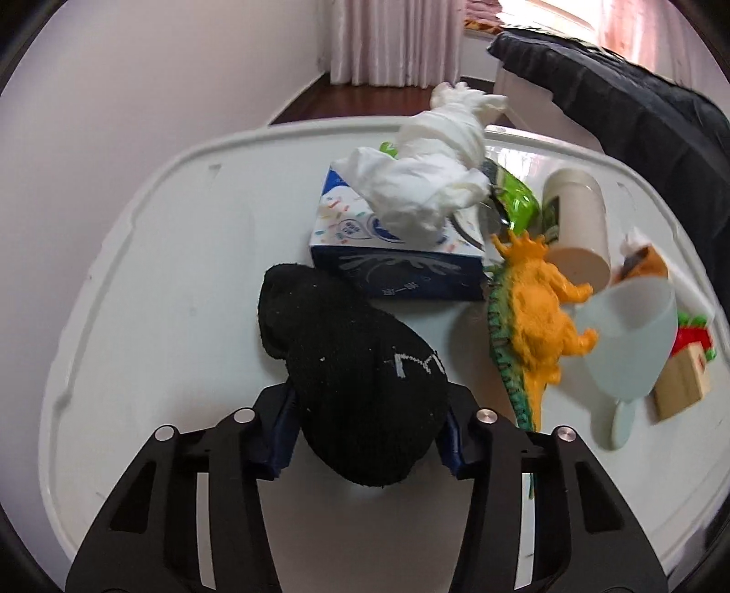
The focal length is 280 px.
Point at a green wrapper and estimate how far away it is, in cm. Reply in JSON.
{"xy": [515, 196], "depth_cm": 15.2}
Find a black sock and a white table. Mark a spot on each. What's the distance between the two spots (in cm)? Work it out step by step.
Black sock: at (346, 346), depth ≈ 8.1 cm
White table: at (159, 273), depth ≈ 15.6 cm
Gap across the image ≈ 14.2 cm
Depth gap = 15.6 - 8.1 = 7.5 cm
Distance = sqrt(gap across the image^2 + depth gap^2) = sqrt(14.2^2 + 7.5^2) = 16.1 cm
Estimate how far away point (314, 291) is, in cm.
9.9
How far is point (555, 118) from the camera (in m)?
0.545
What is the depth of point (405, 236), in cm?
9.1
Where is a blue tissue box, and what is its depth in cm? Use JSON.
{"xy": [392, 260], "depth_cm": 11.0}
